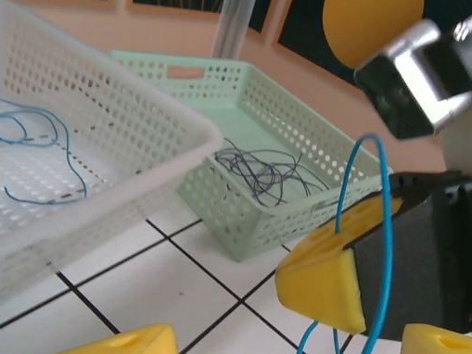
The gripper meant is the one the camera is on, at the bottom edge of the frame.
the white basket located at 135,140 forward separation from the fingertips along the gripper's axis (mm) = 313
the white basket located at 135,140 lateral position vs fingertips (mm; use signs: + is right) = -162
